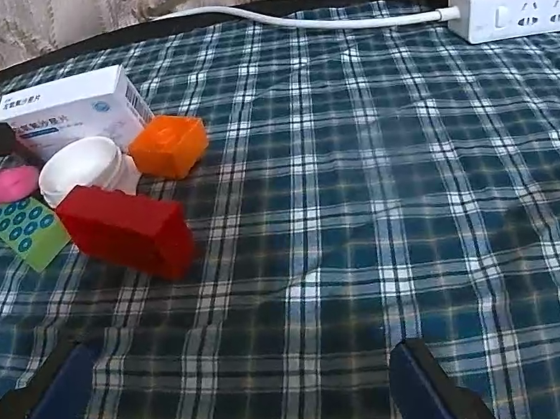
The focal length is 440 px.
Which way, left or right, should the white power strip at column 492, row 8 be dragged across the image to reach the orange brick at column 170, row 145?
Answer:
left
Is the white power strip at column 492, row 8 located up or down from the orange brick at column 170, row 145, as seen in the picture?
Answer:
up
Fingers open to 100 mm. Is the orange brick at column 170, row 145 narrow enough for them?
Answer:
yes
